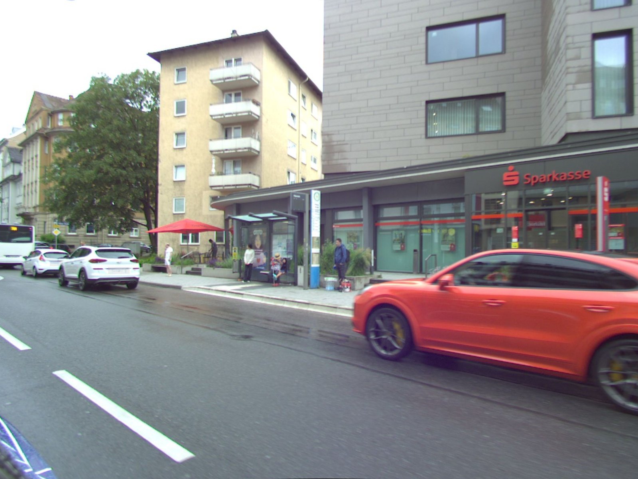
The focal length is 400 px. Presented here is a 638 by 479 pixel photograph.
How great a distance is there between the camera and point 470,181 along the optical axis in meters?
14.2

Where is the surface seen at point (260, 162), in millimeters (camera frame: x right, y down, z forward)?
(-4562, -5864, 31352)

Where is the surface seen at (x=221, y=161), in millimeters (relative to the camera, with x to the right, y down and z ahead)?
(-7918, -6182, 32613)

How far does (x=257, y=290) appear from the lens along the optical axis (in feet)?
44.9

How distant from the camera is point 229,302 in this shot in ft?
39.4

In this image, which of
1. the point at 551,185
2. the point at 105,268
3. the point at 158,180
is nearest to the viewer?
the point at 551,185

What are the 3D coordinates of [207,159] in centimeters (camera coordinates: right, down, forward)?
(-923, -639, 3302)

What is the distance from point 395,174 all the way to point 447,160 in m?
2.08

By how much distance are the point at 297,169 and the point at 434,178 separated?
77.1 ft

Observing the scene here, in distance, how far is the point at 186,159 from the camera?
1331 inches

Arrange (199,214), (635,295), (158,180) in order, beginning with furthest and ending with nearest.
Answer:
(158,180) > (199,214) > (635,295)

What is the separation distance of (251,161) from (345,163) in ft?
44.2

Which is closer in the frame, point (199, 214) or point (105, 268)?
point (105, 268)

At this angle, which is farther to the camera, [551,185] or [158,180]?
[158,180]

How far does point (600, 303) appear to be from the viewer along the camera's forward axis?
4077mm

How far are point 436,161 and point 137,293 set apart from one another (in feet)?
45.6

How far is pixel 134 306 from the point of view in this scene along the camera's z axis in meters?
14.4

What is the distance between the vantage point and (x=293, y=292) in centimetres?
1318

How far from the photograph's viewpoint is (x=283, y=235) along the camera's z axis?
15.8 m

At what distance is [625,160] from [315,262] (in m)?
9.87

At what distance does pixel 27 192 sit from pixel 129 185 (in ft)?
95.8

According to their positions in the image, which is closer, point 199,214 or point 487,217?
point 487,217

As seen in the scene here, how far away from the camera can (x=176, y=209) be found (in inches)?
1342
